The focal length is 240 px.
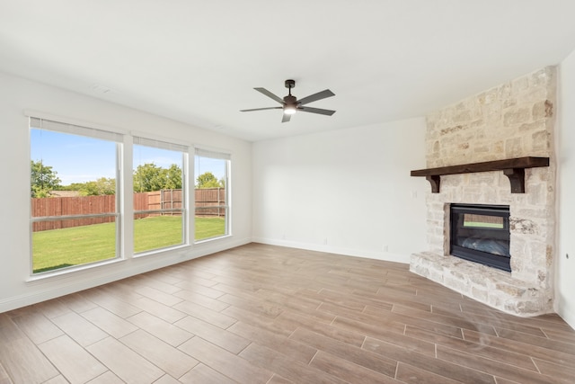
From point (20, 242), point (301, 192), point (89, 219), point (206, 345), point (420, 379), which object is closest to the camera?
point (420, 379)

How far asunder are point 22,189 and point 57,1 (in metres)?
2.42

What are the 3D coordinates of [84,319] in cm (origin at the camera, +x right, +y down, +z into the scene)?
(-223, 140, 260)

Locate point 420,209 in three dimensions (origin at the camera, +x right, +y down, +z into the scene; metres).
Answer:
(2.52, 0.34, 4.47)

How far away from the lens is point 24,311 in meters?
2.79

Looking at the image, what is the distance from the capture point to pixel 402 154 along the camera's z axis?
4.66 meters

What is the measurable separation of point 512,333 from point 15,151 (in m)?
5.89

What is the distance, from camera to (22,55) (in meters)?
2.46

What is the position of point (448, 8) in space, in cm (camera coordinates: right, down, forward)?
(125, -142, 184)

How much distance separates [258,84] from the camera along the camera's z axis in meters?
3.13

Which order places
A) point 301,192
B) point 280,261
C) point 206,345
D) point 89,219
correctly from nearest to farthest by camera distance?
point 206,345 < point 89,219 < point 280,261 < point 301,192

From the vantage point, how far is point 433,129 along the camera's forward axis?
13.8ft

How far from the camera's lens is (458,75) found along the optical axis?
2.89m

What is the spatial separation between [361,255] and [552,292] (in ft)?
9.08

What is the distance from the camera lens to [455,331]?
7.73 ft

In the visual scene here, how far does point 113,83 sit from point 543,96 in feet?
17.3

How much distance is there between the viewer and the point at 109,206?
154 inches

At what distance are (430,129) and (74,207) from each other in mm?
5998

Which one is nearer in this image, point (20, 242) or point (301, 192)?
point (20, 242)

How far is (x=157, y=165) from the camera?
4684 mm

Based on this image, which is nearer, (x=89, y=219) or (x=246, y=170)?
(x=89, y=219)

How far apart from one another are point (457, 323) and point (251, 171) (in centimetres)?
541

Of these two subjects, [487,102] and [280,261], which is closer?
[487,102]
